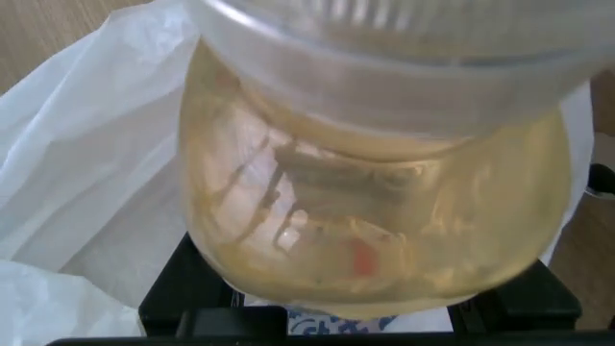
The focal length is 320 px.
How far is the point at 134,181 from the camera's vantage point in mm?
214

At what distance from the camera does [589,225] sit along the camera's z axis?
0.787 ft

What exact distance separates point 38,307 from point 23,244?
0.058 meters

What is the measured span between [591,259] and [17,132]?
0.369 metres

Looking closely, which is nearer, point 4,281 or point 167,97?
point 4,281

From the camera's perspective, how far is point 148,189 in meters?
0.231

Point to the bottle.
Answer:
[374,192]

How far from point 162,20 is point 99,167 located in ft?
0.308

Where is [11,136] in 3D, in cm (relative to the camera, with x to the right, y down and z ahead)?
(-14.7, -1.7, 15.2)

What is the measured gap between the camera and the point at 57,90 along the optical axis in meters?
0.154

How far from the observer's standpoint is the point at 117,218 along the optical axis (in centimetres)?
22.0

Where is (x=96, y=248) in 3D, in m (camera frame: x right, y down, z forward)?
(-0.148, 0.054, 0.216)

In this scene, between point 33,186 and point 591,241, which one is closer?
point 33,186

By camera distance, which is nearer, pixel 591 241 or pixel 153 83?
pixel 153 83

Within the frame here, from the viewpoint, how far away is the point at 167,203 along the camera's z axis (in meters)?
0.237

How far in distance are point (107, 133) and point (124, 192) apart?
0.168 ft

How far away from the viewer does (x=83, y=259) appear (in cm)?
21.3

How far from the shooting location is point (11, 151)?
15.3 centimetres
